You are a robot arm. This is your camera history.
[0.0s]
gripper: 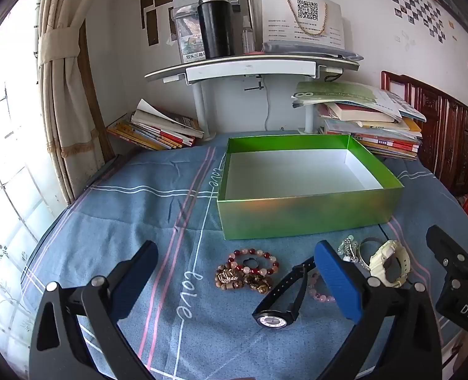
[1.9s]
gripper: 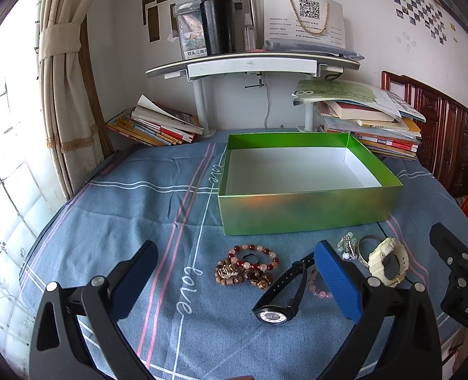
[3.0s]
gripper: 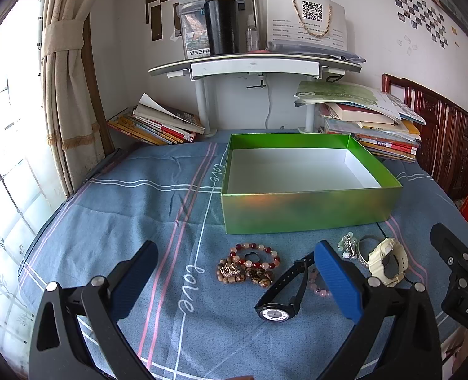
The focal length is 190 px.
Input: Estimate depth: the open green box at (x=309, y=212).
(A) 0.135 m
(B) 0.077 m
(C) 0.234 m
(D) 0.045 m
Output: (C)
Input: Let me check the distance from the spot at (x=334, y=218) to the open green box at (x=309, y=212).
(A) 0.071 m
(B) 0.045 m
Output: (B)
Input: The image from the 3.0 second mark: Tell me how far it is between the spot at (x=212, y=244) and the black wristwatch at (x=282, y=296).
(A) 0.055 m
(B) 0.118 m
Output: (B)
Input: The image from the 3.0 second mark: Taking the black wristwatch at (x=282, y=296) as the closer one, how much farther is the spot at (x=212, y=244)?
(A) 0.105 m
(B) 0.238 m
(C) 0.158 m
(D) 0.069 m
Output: (D)
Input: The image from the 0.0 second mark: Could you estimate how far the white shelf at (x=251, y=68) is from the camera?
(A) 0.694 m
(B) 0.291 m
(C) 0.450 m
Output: (B)
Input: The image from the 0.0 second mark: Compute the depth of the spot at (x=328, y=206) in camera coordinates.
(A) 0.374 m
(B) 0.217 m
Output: (B)
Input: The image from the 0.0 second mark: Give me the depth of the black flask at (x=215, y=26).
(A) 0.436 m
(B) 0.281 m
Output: (B)
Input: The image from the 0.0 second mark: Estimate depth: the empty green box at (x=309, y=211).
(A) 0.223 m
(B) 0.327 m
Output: (A)
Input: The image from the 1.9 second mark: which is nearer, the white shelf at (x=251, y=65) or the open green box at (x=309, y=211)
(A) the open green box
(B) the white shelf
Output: (A)
